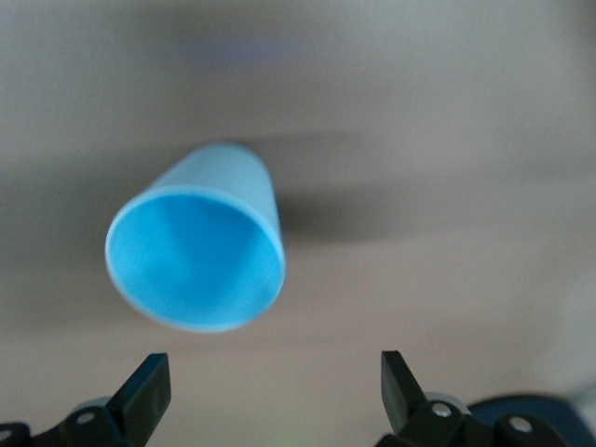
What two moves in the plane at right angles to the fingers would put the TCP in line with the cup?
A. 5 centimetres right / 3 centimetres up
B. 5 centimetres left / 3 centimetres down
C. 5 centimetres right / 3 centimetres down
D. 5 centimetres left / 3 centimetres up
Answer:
D
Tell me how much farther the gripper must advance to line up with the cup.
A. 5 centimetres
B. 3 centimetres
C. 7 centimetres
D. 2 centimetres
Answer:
A
